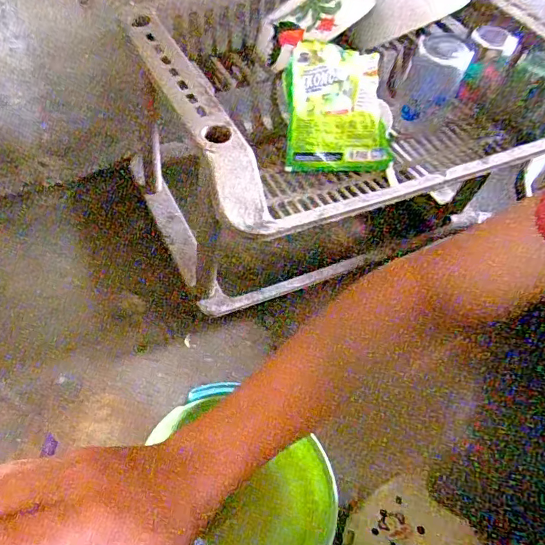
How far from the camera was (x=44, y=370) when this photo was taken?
23.41 inches

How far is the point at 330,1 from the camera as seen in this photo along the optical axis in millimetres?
548

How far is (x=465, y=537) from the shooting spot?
1.726ft

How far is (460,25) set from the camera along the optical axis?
0.629 meters

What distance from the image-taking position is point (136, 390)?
0.603 meters

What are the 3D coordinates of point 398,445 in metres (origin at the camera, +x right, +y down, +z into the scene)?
(0.154, 0.224, 0.617)

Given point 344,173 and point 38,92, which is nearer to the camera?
point 344,173

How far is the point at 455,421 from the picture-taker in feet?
2.103

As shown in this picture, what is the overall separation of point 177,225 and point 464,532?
1.742 feet

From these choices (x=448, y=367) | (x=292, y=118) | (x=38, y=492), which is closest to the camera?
(x=38, y=492)

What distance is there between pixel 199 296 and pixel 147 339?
97 millimetres

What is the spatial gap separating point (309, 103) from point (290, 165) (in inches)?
2.74

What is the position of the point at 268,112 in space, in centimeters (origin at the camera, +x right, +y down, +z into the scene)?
(-1.1, -18.3, 55.4)

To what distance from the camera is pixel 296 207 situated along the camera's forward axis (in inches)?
20.64

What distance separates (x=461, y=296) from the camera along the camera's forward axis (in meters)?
0.711

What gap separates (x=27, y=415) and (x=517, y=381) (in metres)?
0.635

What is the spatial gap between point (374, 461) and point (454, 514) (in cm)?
9.7

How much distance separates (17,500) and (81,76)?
0.596 meters

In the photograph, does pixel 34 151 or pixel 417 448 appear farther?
pixel 34 151

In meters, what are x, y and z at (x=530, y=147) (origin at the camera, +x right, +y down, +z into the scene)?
(0.271, -0.132, 0.571)

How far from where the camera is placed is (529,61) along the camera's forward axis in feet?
1.874

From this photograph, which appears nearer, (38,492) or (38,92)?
(38,492)

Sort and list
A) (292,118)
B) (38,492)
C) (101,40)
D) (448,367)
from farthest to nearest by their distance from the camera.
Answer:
1. (448,367)
2. (101,40)
3. (292,118)
4. (38,492)
